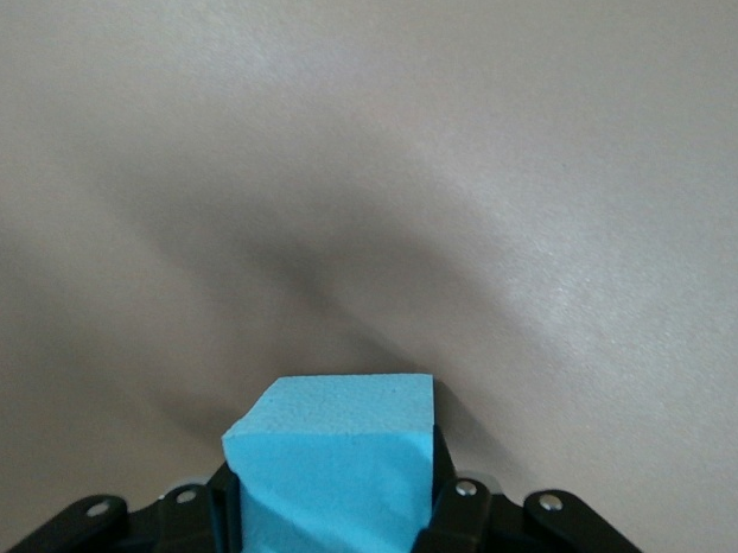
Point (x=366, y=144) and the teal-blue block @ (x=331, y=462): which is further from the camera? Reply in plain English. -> It's point (x=366, y=144).
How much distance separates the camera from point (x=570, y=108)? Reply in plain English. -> Approximately 6 inches.
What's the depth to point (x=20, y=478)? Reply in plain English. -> Looks like 8 inches.
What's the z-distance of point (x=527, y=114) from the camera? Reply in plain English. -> About 6 inches from the camera.
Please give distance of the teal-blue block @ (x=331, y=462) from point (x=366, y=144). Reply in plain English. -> Around 4 inches, point to point.
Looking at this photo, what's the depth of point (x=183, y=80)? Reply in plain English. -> That's 7 inches.
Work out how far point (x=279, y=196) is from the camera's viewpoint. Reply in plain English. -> Estimated at 7 inches.
